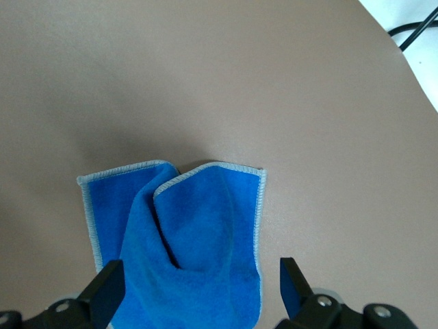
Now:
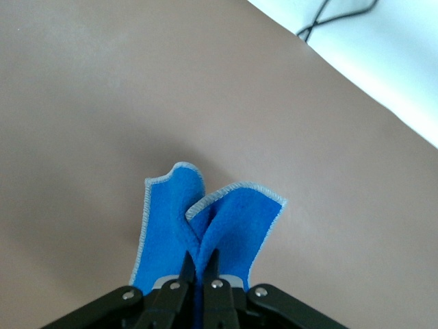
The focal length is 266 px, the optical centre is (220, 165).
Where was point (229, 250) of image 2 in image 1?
moved
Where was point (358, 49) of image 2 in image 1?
out of view
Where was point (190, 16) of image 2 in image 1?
out of view
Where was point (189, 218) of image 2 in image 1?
moved
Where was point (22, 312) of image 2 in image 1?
out of view
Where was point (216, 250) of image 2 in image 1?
on the gripper
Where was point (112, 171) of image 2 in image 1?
[2, 215]
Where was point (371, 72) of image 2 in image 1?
out of view
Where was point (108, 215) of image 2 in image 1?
out of view
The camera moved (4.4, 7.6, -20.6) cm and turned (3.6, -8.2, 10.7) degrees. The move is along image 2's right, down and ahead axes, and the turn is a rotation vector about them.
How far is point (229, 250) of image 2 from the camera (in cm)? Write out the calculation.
In image 1: it moved, so can't triangulate
Depth ≈ 16.3 cm
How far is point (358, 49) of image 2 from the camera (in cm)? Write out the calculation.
In image 1: out of view, so can't triangulate
Depth ≈ 43.2 cm
